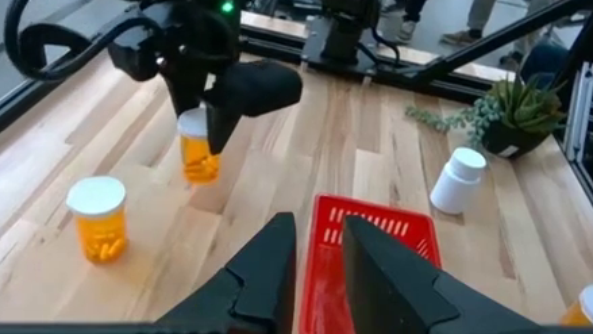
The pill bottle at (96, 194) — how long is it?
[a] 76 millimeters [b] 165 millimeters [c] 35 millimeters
a
